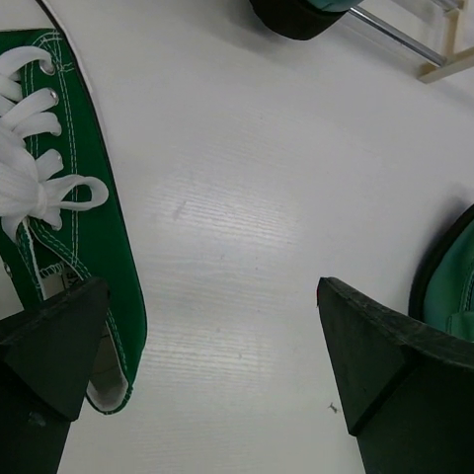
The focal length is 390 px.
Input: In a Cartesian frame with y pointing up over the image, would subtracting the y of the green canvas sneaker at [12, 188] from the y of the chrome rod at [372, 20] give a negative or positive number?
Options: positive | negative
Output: positive
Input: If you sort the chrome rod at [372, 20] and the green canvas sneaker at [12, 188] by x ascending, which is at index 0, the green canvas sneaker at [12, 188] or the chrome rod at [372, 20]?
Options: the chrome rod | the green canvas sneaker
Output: the green canvas sneaker
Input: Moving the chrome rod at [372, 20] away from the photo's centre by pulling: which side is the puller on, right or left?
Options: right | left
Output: right
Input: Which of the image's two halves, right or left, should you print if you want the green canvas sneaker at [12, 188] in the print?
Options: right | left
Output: left
